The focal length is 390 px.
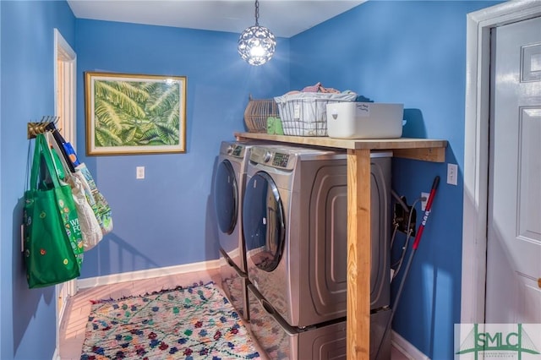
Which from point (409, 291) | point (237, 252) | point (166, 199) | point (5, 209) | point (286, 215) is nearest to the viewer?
point (5, 209)

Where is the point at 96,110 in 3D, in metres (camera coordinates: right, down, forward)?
(-1.50, -0.60, 3.40)

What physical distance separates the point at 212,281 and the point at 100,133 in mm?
1653

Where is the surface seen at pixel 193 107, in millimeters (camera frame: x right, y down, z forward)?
(-730, -682, 3711)

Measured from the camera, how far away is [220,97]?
3.80 metres

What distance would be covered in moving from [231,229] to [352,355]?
4.31ft

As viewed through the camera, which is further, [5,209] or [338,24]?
[338,24]

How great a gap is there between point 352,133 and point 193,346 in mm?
1679

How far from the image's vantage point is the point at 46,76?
2.12 metres

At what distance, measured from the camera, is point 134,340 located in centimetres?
261

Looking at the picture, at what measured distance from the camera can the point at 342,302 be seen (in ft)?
7.39

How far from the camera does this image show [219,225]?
330 cm

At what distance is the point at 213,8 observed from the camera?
304cm

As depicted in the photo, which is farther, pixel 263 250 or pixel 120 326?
pixel 120 326

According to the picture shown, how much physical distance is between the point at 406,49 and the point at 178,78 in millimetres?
2064

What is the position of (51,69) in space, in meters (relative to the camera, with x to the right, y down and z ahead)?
(-1.25, -0.63, 2.23)

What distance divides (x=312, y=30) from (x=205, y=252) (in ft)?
7.67

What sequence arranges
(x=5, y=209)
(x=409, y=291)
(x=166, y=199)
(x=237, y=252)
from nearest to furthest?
(x=5, y=209) < (x=409, y=291) < (x=237, y=252) < (x=166, y=199)

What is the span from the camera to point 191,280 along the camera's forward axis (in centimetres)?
364

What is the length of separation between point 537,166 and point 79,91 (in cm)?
330

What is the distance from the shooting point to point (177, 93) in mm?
3637

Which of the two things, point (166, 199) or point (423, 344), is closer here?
point (423, 344)

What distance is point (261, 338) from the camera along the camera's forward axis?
254cm
